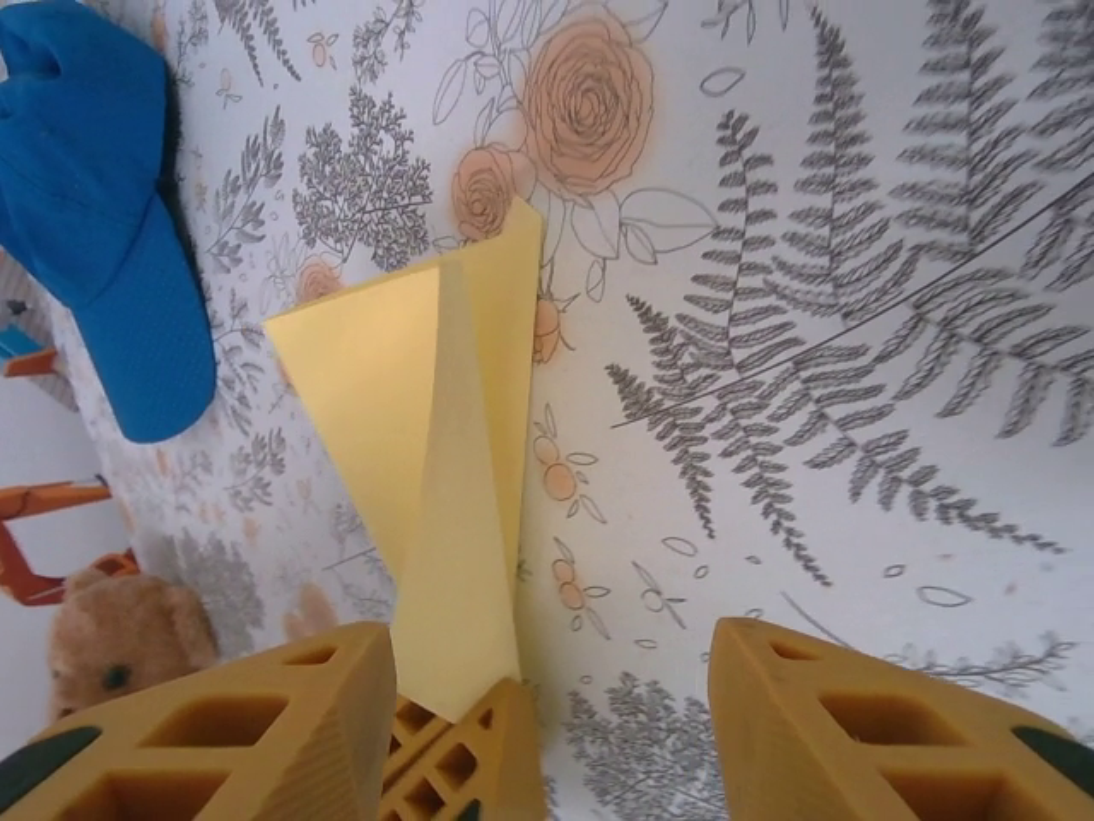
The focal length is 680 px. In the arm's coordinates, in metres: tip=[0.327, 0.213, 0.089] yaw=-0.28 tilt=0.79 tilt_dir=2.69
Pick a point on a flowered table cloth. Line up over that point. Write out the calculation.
Flowered table cloth: at (814, 380)
Spot straight below the gripper: (800, 484)
Gap right in the image ~ 0.000 m
Gap up in the image ~ 0.023 m
Image right, in the arm's axes = (cos(yaw), sin(yaw)) = (cos(-0.28), sin(-0.28)) = (0.961, -0.276)
Image up, in the arm's axes = (-sin(yaw), cos(yaw)) = (0.276, 0.961)
Move = gap right * image right + gap up * image up = 0.000 * (0.961, -0.276) + 0.023 * (0.276, 0.961) = (0.006, 0.022) m
New position = tip + move = (0.327, 0.213) + (0.006, 0.022) = (0.333, 0.235) m
Length of the move = sqrt(0.006**2 + 0.022**2) = 0.023 m
Already lined up (within 0.02 m)? 0.023 >= 0.02, so no
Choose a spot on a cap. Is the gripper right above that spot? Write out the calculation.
Cap: at (86, 218)
Spot straight below the gripper: (800, 484)
Gap right in the image ~ -0.324 m
Gap up in the image ~ 0.046 m
Image right, in the arm's axes = (cos(yaw), sin(yaw)) = (cos(-0.28), sin(-0.28)) = (0.961, -0.276)
Image up, in the arm's axes = (-sin(yaw), cos(yaw)) = (0.276, 0.961)
Move = gap right * image right + gap up * image up = -0.324 * (0.961, -0.276) + 0.046 * (0.276, 0.961) = (-0.299, 0.134) m
New position = tip + move = (0.327, 0.213) + (-0.299, 0.134) = (0.028, 0.347) m
Length of the move = sqrt((-0.299)**2 + 0.134**2) = 0.328 m
Lined up (within 0.02 m)? 0.328 >= 0.02, so no
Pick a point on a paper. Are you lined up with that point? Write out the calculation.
Paper: at (407, 366)
Spot straight below the gripper: (800, 484)
Gap right in the image ~ -0.113 m
Gap up in the image ~ 0.009 m
Image right, in the arm's axes = (cos(yaw), sin(yaw)) = (cos(-0.28), sin(-0.28)) = (0.961, -0.276)
Image up, in the arm's axes = (-sin(yaw), cos(yaw)) = (0.276, 0.961)
Move = gap right * image right + gap up * image up = -0.113 * (0.961, -0.276) + 0.009 * (0.276, 0.961) = (-0.106, 0.040) m
New position = tip + move = (0.327, 0.213) + (-0.106, 0.040) = (0.221, 0.253) m
Length of the move = sqrt((-0.106)**2 + 0.040**2) = 0.113 m
Lined up (within 0.02 m)? 0.113 >= 0.02, so no
